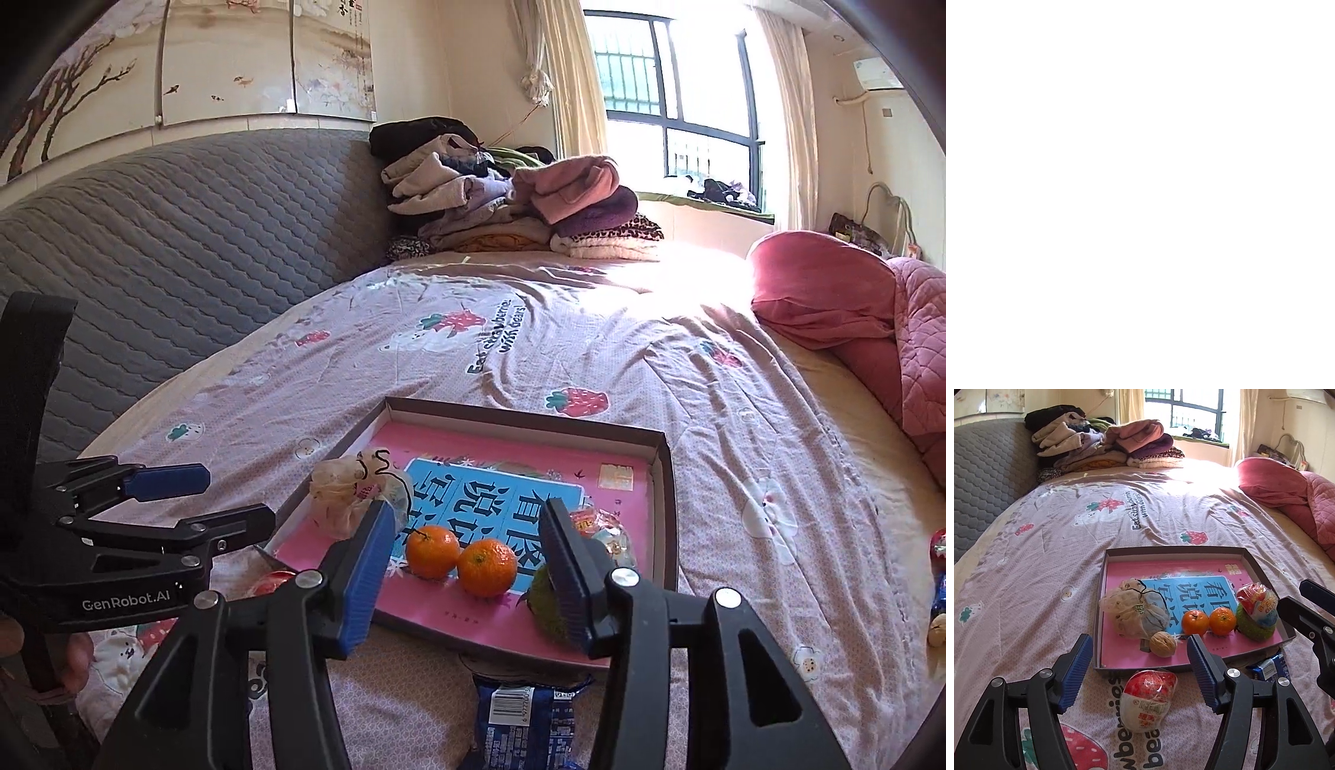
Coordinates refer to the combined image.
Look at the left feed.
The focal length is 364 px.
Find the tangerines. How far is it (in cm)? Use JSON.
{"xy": [432, 551], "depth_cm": 23.3}
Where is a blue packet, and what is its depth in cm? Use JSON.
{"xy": [526, 724], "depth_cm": 13.2}
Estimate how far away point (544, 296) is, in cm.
67.2
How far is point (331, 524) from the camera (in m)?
0.271
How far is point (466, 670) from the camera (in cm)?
18.5
